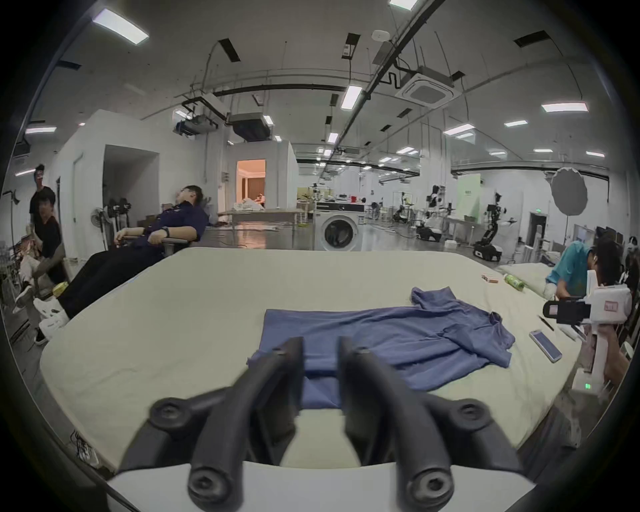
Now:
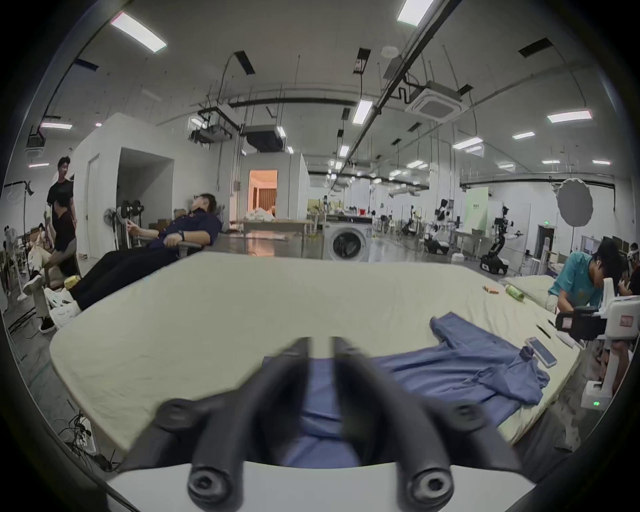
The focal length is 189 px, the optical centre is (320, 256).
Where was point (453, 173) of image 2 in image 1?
[444, 160]
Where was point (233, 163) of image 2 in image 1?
[219, 154]
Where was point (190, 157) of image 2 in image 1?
[176, 150]
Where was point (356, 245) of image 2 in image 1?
[348, 233]
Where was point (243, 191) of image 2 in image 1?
[231, 182]
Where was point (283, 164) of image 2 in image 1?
[271, 153]
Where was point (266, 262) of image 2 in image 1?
[256, 255]
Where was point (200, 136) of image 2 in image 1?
[185, 128]
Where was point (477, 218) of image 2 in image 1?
[469, 204]
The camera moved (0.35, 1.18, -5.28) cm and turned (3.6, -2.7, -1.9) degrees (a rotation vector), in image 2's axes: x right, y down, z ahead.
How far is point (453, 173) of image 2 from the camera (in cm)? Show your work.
In image 1: (444, 160)
Lens distortion: too large to triangulate
Estimated depth ~ 587.3 cm
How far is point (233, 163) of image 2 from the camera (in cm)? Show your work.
In image 1: (219, 154)
Lens distortion: too large to triangulate
Estimated depth ~ 585.3 cm
